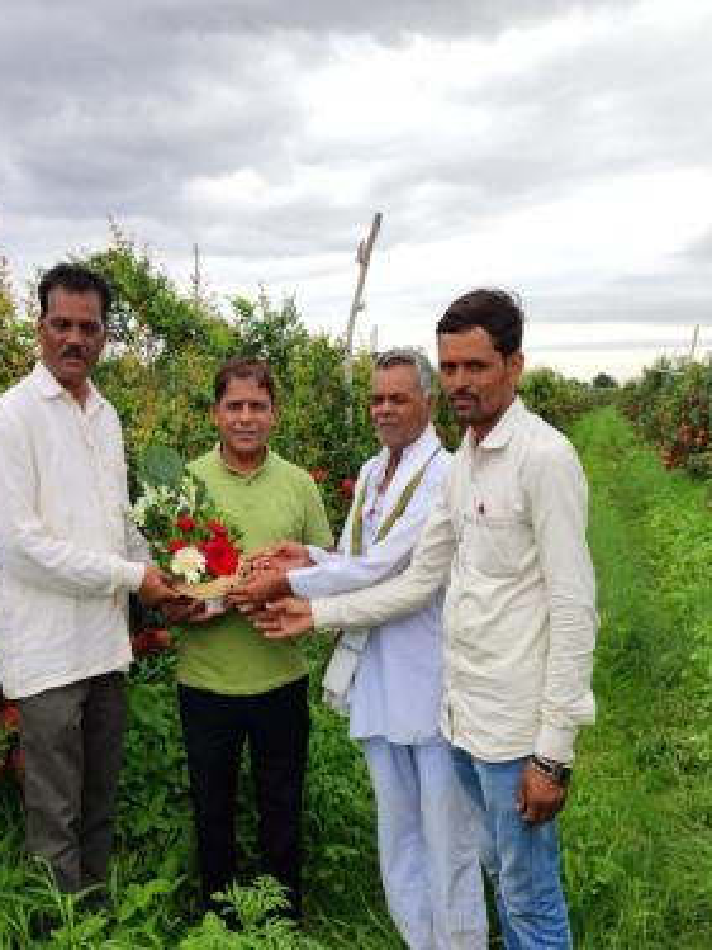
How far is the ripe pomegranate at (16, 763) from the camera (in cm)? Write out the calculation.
Opposite edges: (19, 746), (19, 786)
Physical size ≈ 12.9 cm
Size in pixels = 786 − 746 = 40 px
Focal length ≈ 910 px
Depth = focal length × physical size ÷ size in pixels = 910 × 12.9 ÷ 40 = 293.5 cm
